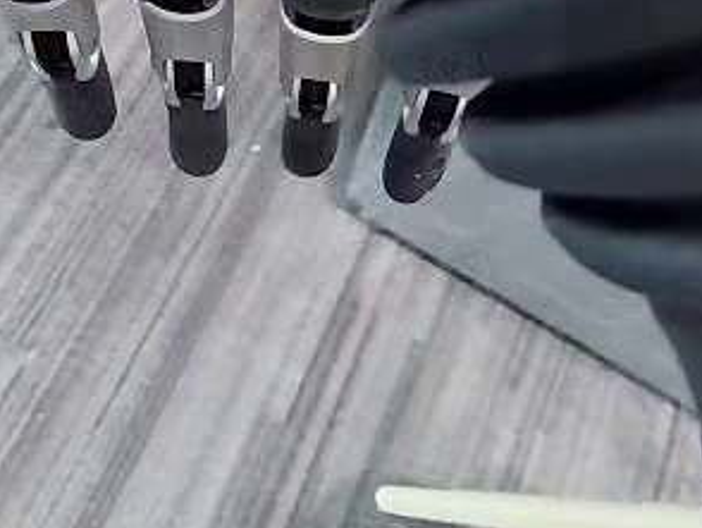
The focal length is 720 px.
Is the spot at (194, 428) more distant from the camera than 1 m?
no
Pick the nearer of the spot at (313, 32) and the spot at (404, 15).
Pretty sure it's the spot at (404, 15).
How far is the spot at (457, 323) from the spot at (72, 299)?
roughly 0.338 m
